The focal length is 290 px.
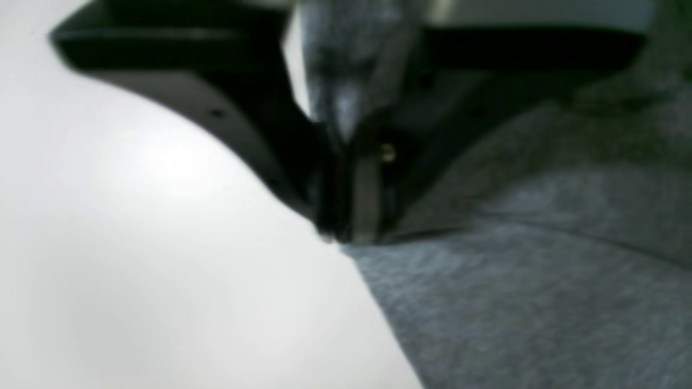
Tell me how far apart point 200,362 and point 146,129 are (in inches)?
3.88

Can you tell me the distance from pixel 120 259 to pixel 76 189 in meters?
0.037

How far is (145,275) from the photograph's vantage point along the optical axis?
0.398 ft

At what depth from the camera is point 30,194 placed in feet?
0.419

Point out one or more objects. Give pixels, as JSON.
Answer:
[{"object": "T-shirt", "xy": [540, 302]}]

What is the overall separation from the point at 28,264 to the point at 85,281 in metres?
0.033

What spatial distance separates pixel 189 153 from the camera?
0.120m

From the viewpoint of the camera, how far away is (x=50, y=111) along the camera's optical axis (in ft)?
0.416

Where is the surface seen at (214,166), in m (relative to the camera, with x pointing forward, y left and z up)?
(0.119, 0.054, 0.012)

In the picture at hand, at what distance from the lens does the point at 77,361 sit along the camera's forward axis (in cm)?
12.5

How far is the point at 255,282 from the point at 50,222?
9.6 centimetres

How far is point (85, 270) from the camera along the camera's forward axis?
4.89 inches

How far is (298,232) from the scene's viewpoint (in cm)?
11.5

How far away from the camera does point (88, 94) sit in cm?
12.5

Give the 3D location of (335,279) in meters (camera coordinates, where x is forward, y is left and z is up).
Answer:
(0.113, 0.004, -0.034)
